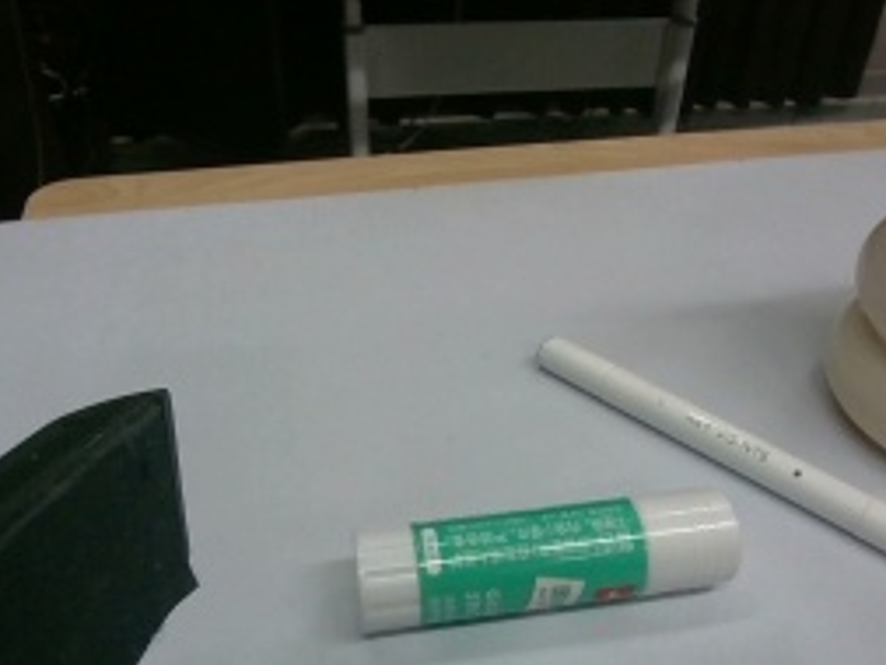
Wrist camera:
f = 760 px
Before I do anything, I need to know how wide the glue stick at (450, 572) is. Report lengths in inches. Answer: About 0.9 in.
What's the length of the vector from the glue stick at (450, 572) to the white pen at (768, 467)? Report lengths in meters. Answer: About 0.109 m.
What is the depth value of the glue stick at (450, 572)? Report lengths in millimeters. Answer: About 180 mm.
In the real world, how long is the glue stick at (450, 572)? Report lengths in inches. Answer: About 3.7 in.
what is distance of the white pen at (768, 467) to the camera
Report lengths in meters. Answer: About 0.231 m.
